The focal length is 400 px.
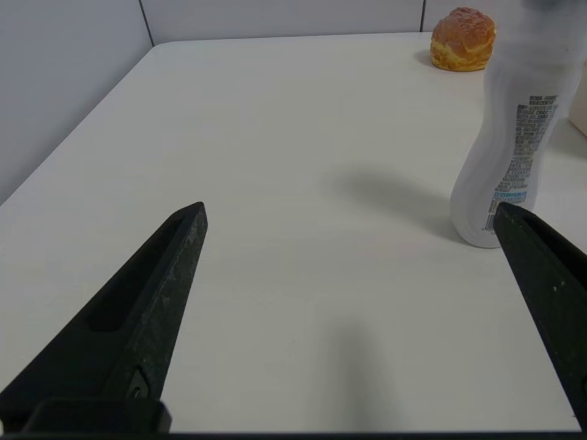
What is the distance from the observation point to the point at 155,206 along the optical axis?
0.286m

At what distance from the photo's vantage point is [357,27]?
0.565 meters

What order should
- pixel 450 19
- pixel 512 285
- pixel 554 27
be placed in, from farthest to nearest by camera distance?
pixel 450 19 → pixel 512 285 → pixel 554 27

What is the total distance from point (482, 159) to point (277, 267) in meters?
0.126

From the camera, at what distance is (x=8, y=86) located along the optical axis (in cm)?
33.2

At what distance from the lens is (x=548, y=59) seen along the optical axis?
0.157 m

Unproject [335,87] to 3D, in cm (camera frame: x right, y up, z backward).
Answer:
(4.6, 14.4, -42.5)

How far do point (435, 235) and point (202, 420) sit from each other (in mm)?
164

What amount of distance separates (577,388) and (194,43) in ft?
2.000

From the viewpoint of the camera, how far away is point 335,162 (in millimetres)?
311

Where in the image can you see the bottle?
(513, 141)

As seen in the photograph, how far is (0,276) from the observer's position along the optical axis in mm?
245

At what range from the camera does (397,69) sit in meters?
0.452

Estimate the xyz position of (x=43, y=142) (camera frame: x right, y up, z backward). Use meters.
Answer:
(-0.226, 0.071, -0.369)

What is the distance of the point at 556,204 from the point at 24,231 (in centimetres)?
36.0

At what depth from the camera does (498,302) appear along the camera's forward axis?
19.9 cm

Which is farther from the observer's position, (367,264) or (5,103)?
(5,103)

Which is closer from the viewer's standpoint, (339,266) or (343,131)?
(339,266)
